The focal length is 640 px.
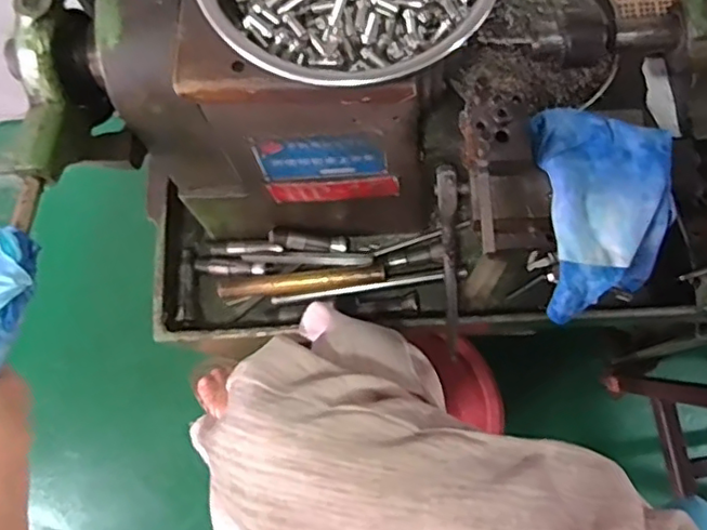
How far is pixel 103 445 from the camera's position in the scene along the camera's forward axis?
4.591 feet

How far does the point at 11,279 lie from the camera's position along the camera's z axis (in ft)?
1.419

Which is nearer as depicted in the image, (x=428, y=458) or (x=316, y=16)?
(x=316, y=16)

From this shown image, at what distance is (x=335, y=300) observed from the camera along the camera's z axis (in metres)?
0.657

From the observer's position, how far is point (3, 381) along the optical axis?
43.5 centimetres

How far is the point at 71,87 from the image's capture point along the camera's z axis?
0.476m

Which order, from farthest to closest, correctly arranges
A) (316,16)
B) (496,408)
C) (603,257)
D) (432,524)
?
1. (496,408)
2. (603,257)
3. (432,524)
4. (316,16)

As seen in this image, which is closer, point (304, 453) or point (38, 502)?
point (304, 453)

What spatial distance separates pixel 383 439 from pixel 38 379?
114.6 centimetres

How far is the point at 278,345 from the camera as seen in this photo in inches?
18.48

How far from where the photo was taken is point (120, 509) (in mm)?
1380

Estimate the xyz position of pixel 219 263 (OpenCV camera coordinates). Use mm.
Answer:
(-132, -2, 670)

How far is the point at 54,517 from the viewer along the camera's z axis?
4.295 ft

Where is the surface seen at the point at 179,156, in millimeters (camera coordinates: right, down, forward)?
(-134, -86, 524)

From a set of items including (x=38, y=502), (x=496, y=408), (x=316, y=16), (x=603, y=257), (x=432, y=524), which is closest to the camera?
(x=316, y=16)

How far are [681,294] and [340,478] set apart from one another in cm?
39.8

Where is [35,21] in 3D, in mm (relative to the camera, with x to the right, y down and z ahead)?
(-203, -158, 439)

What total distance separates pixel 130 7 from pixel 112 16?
0.045 ft

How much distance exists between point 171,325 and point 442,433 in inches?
13.02

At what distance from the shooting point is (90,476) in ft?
4.493

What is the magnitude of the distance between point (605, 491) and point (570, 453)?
0.040 metres

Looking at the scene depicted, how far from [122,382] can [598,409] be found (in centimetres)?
99.7

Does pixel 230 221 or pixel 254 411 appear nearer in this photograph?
pixel 254 411
